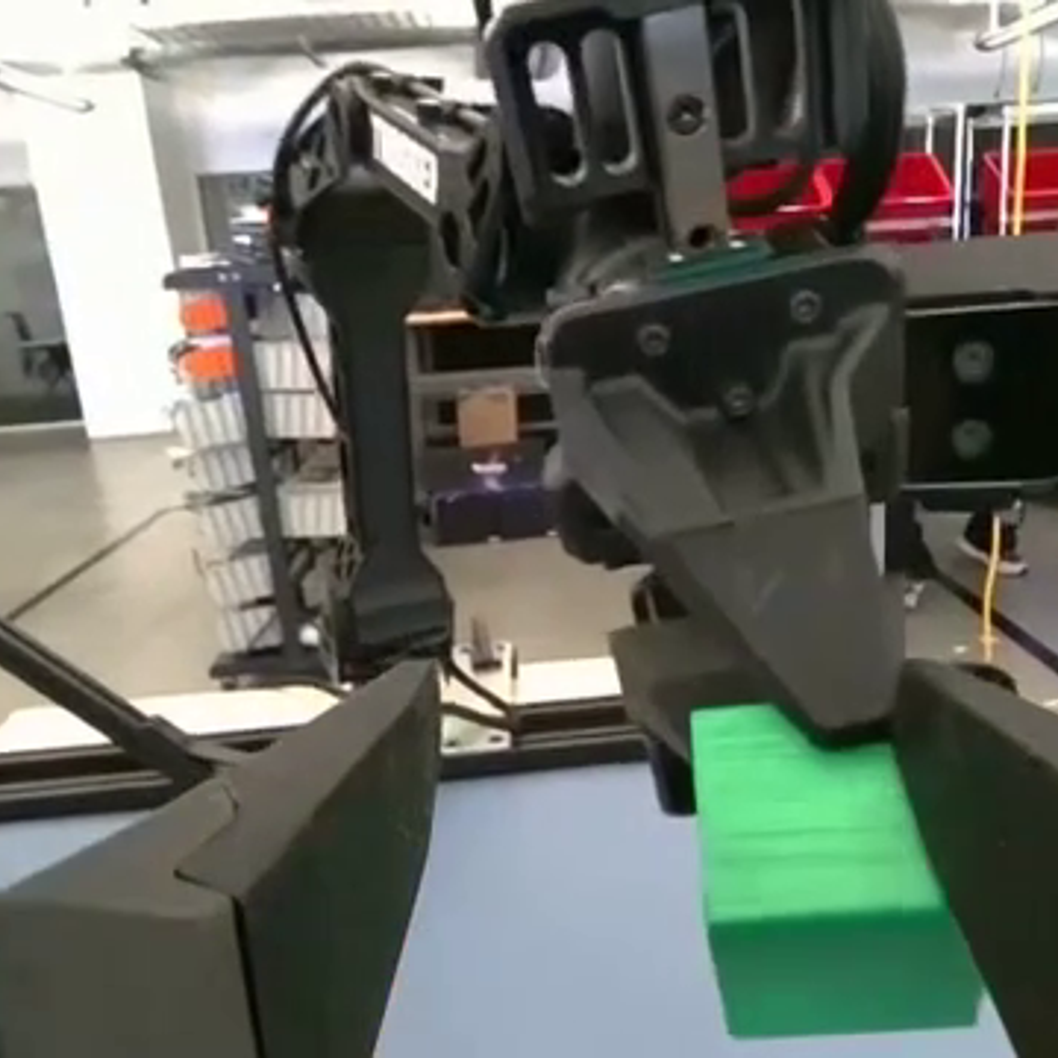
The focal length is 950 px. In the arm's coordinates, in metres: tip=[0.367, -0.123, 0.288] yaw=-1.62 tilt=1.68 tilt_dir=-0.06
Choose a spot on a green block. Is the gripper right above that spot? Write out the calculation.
Green block: at (839, 944)
Going straight down, the gripper lands at: (673, 828)
Gap right in the image ≈ 0.017 m
Gap up in the image ≈ -0.012 m
Image right, in the arm's axes = (cos(yaw), sin(yaw)) = (cos(-1.62), sin(-1.62)) = (-0.049, -0.999)
Image up, in the arm's axes = (-sin(yaw), cos(yaw)) = (0.999, -0.049)
Move = gap right × image right + gap up × image up = 0.017 × (-0.049, -0.999) + (-0.012) × (0.999, -0.049) = (-0.013, -0.016) m
Goal = tip + move = (0.367, -0.123) + (-0.013, -0.016) = (0.354, -0.139) m
Distance to move = √((-0.013)² + (-0.016)²) = 0.021 m
Lined up (within 0.02 m)? 0.021 ≥ 0.02, so no
